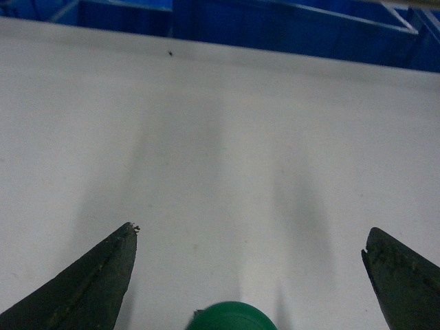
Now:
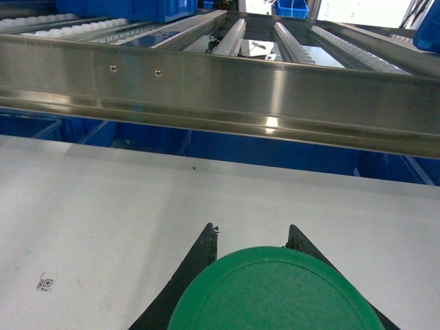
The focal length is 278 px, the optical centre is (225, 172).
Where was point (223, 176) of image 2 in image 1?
[214, 66]
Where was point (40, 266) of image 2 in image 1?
out of view
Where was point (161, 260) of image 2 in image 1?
[118, 193]
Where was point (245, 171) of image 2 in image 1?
[249, 60]
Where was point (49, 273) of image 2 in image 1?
out of view
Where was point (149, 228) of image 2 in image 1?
[99, 143]
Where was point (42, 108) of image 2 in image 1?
out of view
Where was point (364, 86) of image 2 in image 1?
out of view
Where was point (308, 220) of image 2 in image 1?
[342, 131]
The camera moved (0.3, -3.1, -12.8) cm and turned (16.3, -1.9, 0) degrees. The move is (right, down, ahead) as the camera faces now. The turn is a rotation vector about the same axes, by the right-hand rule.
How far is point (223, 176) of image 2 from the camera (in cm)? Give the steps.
Match in image 1: (214, 66)
Lens distortion: small
Without the rotation = (214, 66) rotated by (-16.3, 1.9, 0) degrees = (224, 150)
Parallax in y = 150 - 176 = -26 px
Pixels from centre = 150 - 172 = -22 px
Depth = (focal length · move down - pixels from centre · move ahead) / parallax = (278 · (-3.1) - (-22) · (-12.8)) / (-26) = (-861.8 - 281.6) / (-26) = -1143.4 / (-26) = 44.0 cm
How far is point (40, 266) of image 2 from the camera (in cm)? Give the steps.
Match in image 1: out of view, so can't triangulate
Depth ≈ 30.2 cm
